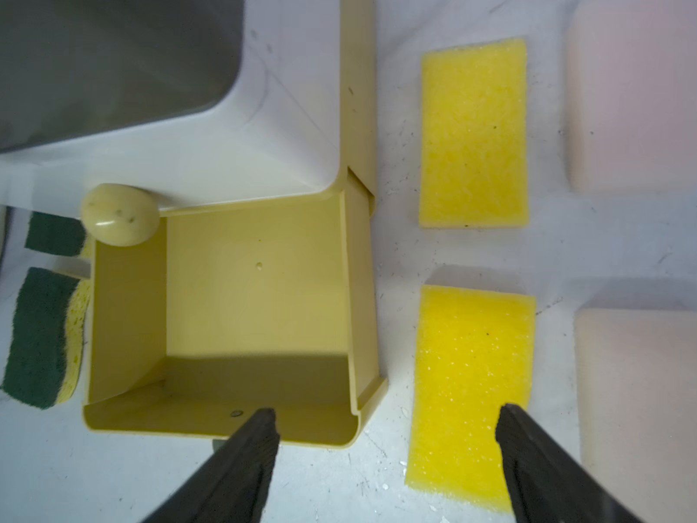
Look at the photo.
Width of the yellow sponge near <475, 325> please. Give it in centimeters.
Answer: 6.5 cm
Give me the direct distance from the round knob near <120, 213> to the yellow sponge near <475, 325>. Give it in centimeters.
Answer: 19.1 cm
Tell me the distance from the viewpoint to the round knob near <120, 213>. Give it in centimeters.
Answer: 13.1 cm
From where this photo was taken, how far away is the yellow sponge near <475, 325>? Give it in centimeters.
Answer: 18.2 cm
